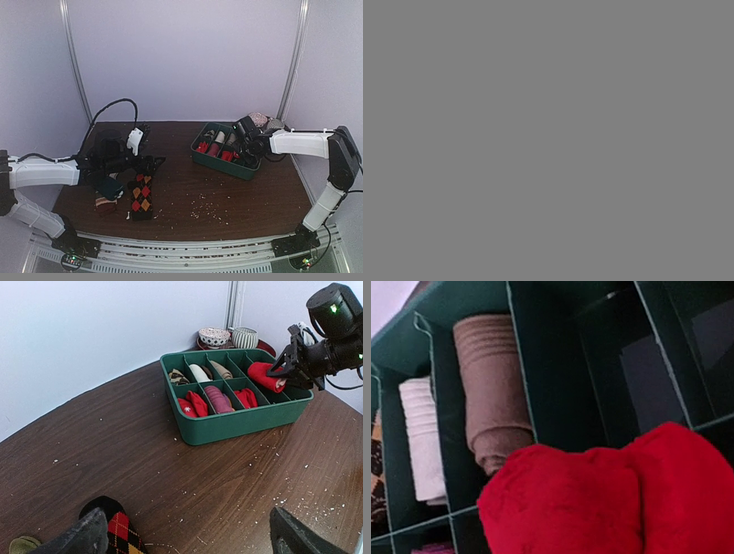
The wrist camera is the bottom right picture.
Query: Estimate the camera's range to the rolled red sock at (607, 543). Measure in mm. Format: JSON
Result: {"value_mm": 80}
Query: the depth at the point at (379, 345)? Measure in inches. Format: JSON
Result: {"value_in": 8.7}
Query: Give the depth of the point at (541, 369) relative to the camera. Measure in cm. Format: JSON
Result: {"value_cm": 17.2}
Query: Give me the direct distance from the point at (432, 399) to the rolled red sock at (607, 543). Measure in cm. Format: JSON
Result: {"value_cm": 16.9}
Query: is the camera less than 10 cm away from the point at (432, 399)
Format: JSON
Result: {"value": false}
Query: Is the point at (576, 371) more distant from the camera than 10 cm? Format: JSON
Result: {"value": true}
